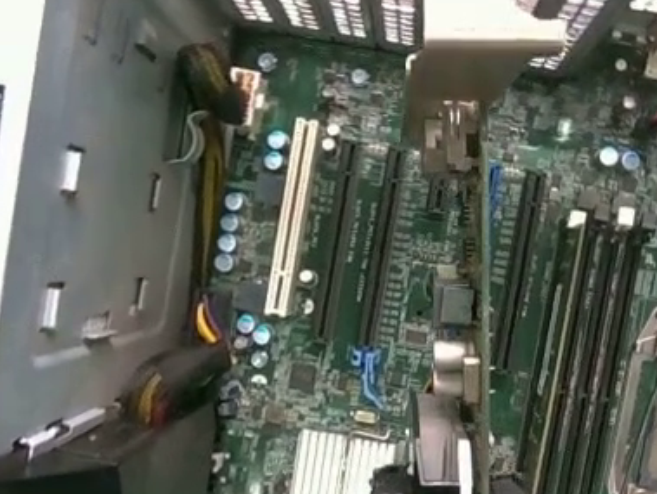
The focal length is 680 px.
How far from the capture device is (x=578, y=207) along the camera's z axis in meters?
0.29

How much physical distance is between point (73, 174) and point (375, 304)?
14.2cm

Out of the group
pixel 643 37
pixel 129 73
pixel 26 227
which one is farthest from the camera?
pixel 643 37

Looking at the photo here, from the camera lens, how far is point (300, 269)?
30.9 cm

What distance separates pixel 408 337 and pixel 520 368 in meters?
0.05

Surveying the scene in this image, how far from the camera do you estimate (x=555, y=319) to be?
0.29 m

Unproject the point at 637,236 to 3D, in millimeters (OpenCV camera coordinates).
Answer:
(133, -5, 283)

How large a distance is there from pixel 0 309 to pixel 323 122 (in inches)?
6.75

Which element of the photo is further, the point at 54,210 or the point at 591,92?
the point at 591,92

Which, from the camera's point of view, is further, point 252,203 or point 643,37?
point 252,203

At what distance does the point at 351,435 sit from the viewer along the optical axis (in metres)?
0.30

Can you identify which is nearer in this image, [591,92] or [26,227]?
[26,227]

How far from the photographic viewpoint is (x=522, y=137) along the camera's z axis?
300 mm

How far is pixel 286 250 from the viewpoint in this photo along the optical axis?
298mm

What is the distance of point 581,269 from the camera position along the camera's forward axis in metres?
0.29

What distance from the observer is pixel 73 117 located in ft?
0.65

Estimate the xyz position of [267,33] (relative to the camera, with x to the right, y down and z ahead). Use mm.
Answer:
(-26, -95, 315)

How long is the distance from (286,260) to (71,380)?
0.353 feet

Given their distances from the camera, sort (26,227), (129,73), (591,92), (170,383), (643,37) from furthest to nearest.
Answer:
(591,92), (643,37), (170,383), (129,73), (26,227)

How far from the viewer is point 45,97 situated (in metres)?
0.18

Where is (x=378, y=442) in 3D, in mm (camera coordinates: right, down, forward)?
(23, 88, 301)

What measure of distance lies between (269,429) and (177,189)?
0.371ft

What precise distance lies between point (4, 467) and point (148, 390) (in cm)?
6.8
